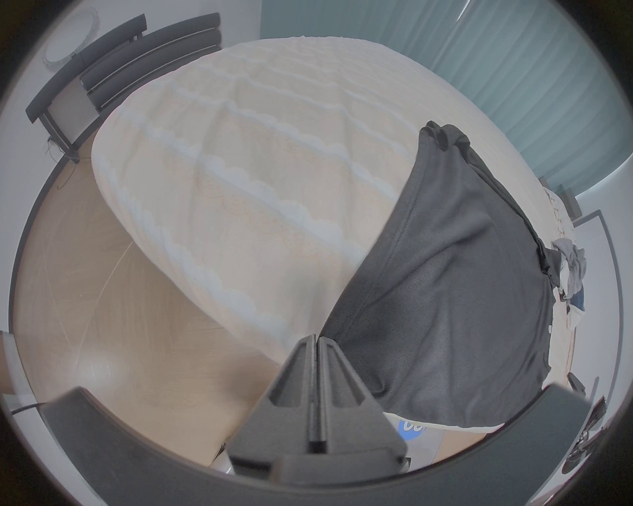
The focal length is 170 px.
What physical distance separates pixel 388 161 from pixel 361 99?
0.135 meters

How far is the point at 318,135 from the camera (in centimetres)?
15.1

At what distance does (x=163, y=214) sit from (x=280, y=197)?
0.326 ft

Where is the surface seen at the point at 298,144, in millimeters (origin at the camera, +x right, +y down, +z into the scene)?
(-15, -102, 143)

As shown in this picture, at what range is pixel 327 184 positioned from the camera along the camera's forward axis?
0.136 m

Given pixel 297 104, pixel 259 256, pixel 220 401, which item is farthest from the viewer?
pixel 220 401

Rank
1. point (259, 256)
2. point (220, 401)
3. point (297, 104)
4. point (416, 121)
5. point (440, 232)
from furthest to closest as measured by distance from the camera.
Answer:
point (220, 401), point (416, 121), point (297, 104), point (440, 232), point (259, 256)

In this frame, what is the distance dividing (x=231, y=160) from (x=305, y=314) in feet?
0.453

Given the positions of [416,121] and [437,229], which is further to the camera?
[416,121]

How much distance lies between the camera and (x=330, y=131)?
155 mm

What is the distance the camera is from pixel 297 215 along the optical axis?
124 mm

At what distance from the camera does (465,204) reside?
0.150 m

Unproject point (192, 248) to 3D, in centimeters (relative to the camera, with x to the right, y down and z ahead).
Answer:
(-9.0, -0.4, 10.9)

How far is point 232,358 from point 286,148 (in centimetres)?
55.7

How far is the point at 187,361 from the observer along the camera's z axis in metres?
0.403

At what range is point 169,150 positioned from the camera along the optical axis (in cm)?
12.0

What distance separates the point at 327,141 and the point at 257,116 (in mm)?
82

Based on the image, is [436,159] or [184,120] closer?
[184,120]

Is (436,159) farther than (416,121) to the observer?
No

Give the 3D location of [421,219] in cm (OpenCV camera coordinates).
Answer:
(9.5, -3.0, 13.6)

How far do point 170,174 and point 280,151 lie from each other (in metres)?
0.101

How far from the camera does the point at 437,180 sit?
0.516 feet

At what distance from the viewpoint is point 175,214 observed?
111mm
